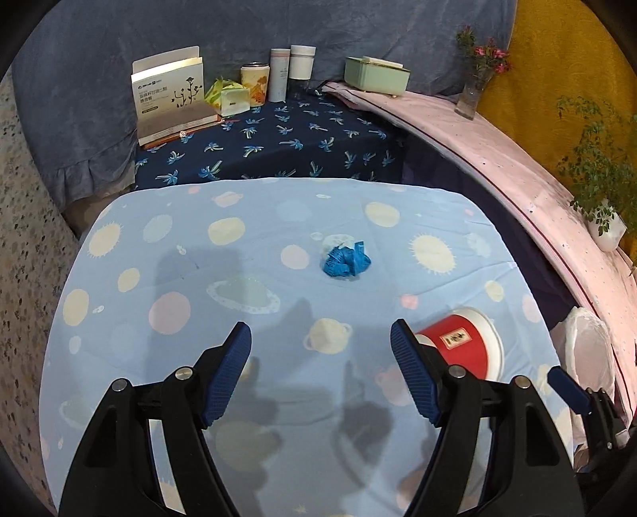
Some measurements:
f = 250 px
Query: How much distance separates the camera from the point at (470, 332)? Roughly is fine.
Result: Around 18 centimetres.
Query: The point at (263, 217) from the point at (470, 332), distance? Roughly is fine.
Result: Around 25 centimetres.
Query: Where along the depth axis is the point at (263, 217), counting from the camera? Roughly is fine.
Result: Around 29 centimetres.
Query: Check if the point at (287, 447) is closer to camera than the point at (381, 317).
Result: Yep.
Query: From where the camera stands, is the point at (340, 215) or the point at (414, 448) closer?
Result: The point at (414, 448).
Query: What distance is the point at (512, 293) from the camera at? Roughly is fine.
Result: Around 26 centimetres.
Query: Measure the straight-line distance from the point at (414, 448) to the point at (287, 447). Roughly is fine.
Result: Around 11 centimetres.
